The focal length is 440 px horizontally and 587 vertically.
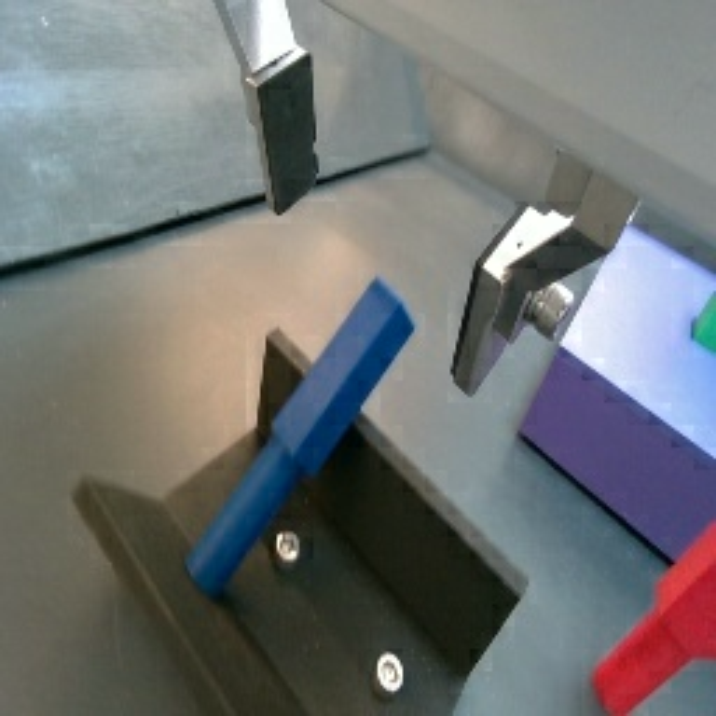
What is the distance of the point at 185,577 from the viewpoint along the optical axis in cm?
14.2

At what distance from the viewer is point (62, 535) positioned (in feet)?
0.53

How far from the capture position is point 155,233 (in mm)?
297

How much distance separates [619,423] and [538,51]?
20.5 centimetres

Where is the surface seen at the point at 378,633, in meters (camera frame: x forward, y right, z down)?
(0.162, 0.011, 0.077)

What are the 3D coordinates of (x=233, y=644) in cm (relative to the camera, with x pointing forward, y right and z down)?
(13.4, -3.6, 6.7)

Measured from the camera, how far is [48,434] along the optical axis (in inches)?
7.32

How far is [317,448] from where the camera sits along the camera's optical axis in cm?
14.9

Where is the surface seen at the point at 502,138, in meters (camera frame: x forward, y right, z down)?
(0.507, 0.177, -0.192)

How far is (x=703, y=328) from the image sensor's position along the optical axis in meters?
0.27

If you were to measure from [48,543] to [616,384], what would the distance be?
258 mm

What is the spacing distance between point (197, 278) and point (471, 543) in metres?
0.21

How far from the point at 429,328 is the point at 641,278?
163mm

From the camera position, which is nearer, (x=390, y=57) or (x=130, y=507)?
(x=130, y=507)

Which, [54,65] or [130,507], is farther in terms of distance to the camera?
[54,65]

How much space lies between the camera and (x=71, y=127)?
0.860 ft

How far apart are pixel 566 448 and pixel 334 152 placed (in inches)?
11.59

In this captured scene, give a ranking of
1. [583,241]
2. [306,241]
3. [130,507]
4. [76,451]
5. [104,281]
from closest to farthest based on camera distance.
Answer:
[583,241] → [130,507] → [76,451] → [104,281] → [306,241]

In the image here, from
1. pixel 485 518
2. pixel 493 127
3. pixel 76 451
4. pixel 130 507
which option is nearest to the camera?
pixel 130 507

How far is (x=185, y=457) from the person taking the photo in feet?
0.64

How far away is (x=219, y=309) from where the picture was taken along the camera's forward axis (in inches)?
10.44

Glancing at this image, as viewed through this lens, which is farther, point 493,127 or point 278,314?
point 493,127

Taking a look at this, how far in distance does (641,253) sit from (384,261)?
0.698 feet
